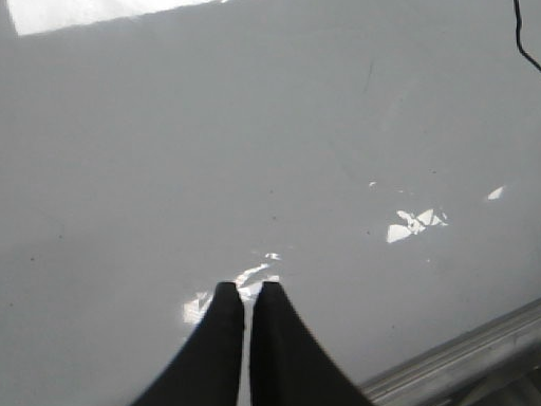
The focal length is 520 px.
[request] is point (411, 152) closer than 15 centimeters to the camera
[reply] no
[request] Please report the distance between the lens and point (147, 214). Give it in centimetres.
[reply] ~17.6 centimeters
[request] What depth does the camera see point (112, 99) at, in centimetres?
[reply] ~17.3 centimeters
